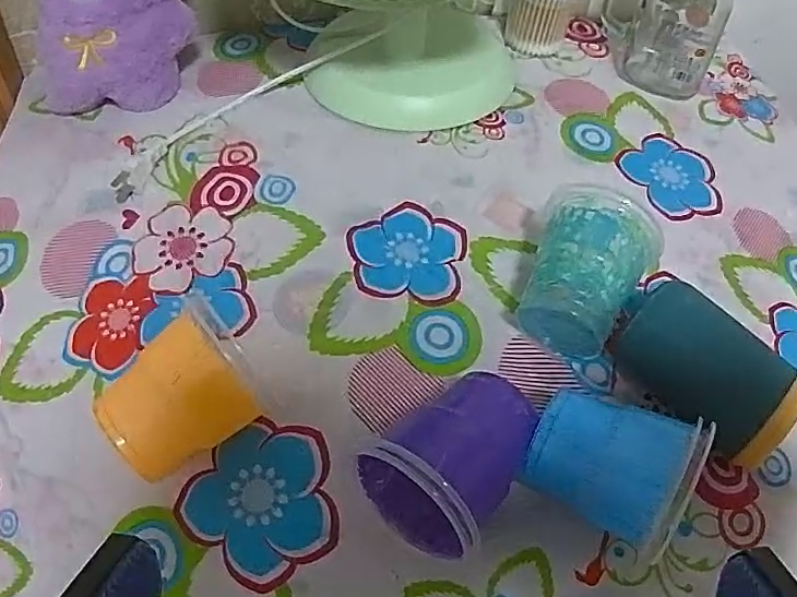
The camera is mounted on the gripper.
Suppose the purple cup at 442,466 is pushed on its right side, camera view. Does it slide toward the blue cup at 625,466? no
Nudge the purple cup at 442,466 a little rightward in the picture: are the blue cup at 625,466 and the purple cup at 442,466 then further apart or closer together? closer together
